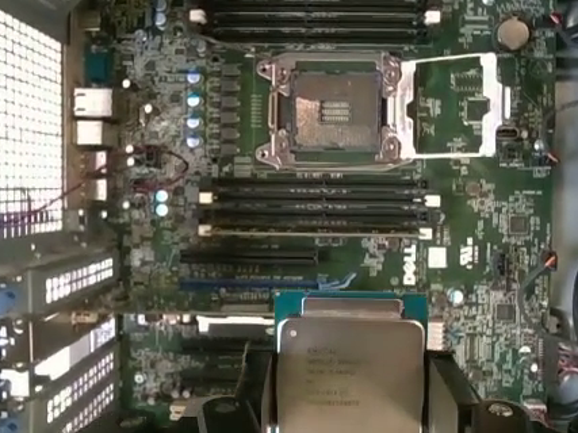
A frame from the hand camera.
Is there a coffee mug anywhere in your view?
No, there is no coffee mug in view.
Between point (456, 387) and point (375, 99), which is further from where the shot was taken?
point (375, 99)
Tell me how far into the scene the cpu located at (348, 380) sits, measured from the camera. (Unit: millimeters)
about 156 mm
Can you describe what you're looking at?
A gripper is holding a silvery processor over a green circuit board inside an open computer, with an open processor socket and rows of memory slots in view.
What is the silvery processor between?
Your black gripper fingers
How distant is the cpu located at (348, 380) from point (268, 245) in millimeters?
about 204 mm
